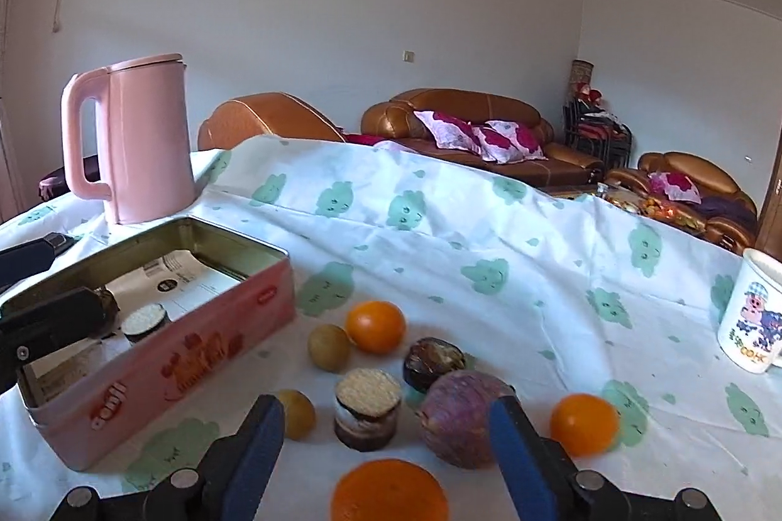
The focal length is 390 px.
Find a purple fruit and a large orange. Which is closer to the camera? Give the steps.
Purple fruit: pixel (454, 408), depth ≈ 16.0 cm
Large orange: pixel (388, 508), depth ≈ 13.0 cm
Compare the depths: 13.0 < 16.0
Closer: large orange
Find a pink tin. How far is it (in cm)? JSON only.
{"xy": [126, 391], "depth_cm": 16.5}
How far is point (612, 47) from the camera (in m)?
3.13
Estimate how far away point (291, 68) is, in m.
2.18
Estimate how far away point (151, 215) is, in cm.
41.9
